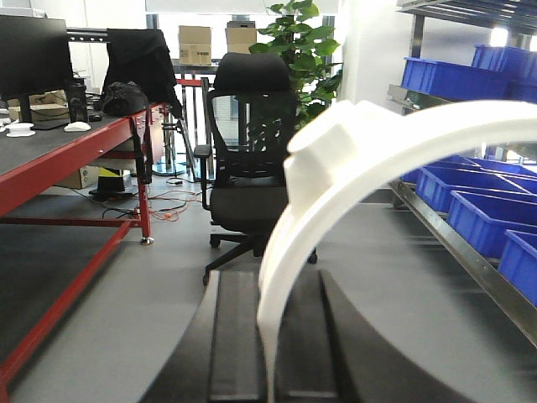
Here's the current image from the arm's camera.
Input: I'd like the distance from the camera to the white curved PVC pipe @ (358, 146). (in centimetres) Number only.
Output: 8.5
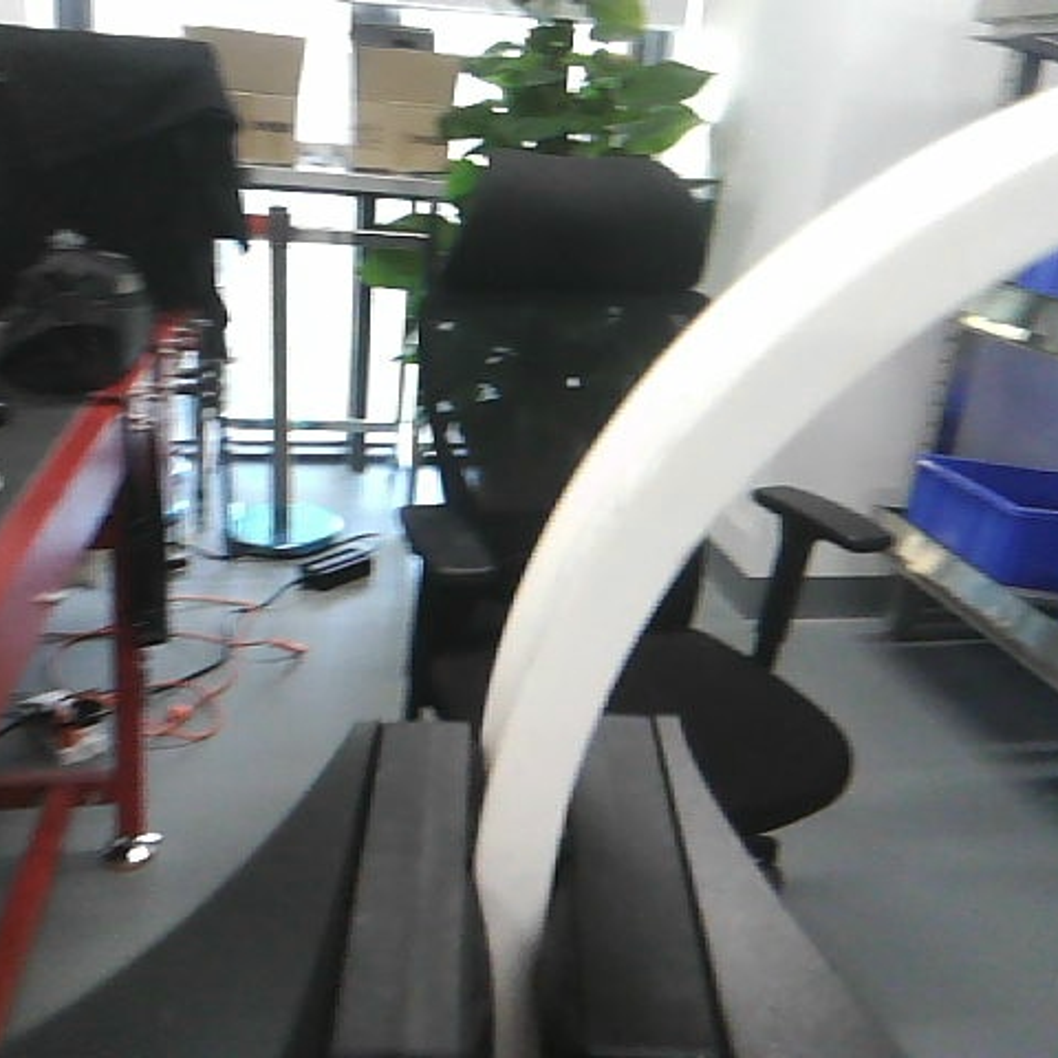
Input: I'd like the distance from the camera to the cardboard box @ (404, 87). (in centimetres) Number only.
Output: 242.5
